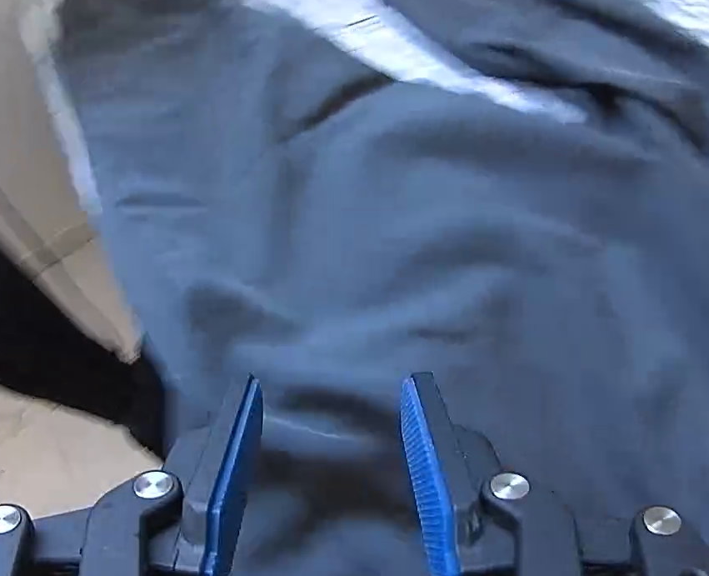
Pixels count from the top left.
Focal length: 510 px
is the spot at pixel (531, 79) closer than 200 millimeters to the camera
No

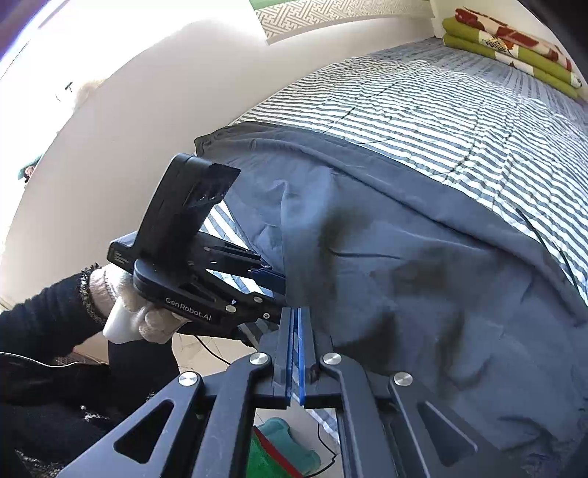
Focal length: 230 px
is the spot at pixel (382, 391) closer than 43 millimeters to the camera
No

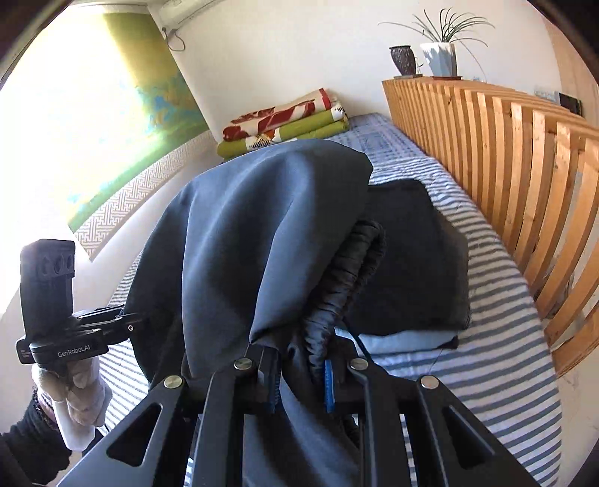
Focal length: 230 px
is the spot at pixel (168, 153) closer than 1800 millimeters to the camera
Yes

